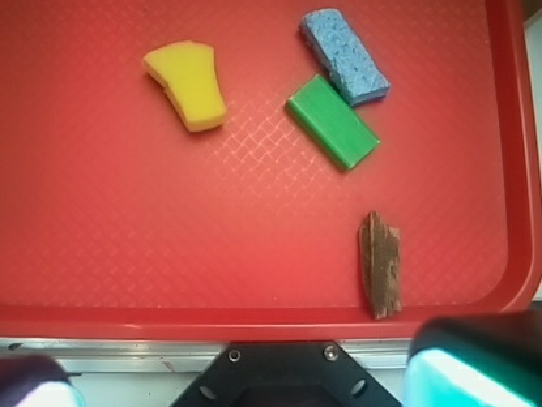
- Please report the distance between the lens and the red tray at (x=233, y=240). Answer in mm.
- Its depth is about 282 mm.
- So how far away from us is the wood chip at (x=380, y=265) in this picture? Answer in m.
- 0.273 m from the camera.
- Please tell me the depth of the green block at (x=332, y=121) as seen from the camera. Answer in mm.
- Roughly 280 mm.
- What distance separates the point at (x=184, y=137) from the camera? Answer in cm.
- 28.7 cm or so.
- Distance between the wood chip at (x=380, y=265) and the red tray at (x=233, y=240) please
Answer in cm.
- Approximately 9.5 cm.
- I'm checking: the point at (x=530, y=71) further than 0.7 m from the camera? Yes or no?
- No.
